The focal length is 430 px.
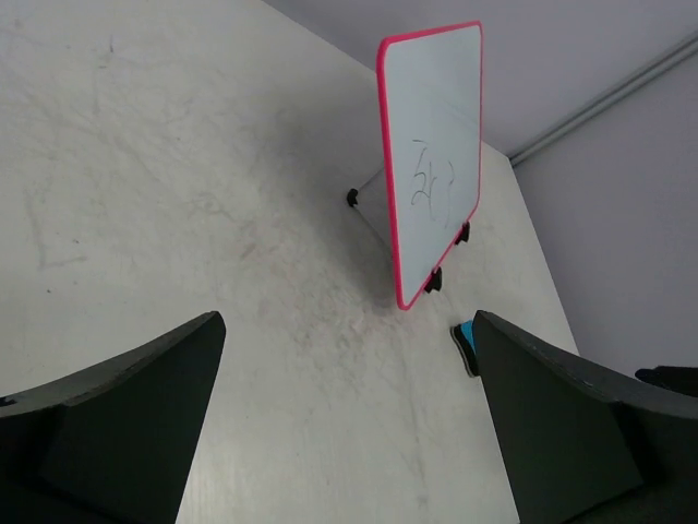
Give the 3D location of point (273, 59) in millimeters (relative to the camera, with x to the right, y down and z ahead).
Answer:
(-105, -278, 567)

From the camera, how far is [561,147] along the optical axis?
976 mm

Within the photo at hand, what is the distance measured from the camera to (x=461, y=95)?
1.863ft

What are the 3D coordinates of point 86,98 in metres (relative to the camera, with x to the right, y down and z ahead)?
(-0.229, -0.147, 0.366)

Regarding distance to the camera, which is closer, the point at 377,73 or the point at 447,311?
the point at 377,73

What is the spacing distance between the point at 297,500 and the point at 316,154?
15.19 inches

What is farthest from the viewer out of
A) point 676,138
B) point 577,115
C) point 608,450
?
point 577,115

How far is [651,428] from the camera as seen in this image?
0.198 ft

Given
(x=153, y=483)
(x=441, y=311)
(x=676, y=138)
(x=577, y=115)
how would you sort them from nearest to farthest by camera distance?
(x=153, y=483) < (x=441, y=311) < (x=676, y=138) < (x=577, y=115)

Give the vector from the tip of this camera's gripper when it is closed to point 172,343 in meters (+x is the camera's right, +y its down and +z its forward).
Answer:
(-0.044, 0.002, -0.041)

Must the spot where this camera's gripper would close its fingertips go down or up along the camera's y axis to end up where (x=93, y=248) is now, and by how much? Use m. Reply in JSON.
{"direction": "up", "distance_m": 0.033}

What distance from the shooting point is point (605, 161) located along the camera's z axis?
35.26 inches

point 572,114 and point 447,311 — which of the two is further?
point 572,114

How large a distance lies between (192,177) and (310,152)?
174 mm

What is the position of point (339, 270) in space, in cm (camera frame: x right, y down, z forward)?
(-1.3, 0.2, 48.2)

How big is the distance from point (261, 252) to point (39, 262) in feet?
0.59

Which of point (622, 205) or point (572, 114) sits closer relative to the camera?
point (622, 205)

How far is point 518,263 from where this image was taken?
804 millimetres

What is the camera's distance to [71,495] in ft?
0.23

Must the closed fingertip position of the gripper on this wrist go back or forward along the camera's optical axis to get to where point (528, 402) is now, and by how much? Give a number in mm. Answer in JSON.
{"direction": "back", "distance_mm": 47}

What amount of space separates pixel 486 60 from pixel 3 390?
83.5 cm

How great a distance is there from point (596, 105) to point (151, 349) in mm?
1060

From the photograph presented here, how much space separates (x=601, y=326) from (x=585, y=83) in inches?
19.48

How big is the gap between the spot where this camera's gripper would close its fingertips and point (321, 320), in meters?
0.29

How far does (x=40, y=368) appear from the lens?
270 mm

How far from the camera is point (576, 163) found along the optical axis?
37.12 inches

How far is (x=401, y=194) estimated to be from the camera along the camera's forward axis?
0.43m
